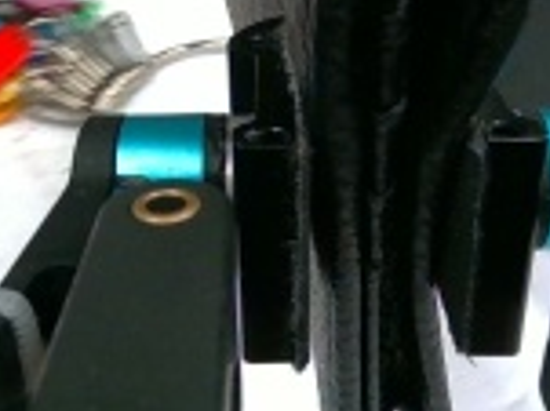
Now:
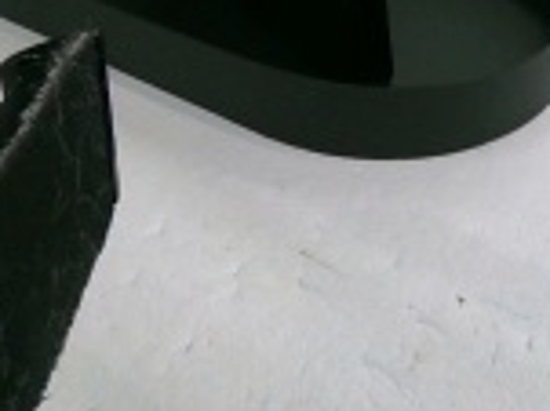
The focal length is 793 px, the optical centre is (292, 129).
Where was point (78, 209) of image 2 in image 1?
on the gripper
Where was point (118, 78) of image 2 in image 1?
hidden
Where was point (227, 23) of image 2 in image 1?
out of view
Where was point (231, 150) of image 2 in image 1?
out of view
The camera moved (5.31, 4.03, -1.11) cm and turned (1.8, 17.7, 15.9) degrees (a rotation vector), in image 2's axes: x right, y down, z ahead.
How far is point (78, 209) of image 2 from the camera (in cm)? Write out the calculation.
Match in image 1: it moves with the camera, so can't triangulate
Estimated depth ~ 9.8 cm
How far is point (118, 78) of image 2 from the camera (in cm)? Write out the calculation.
Match in image 1: hidden, so can't triangulate
Estimated depth ~ 29.0 cm
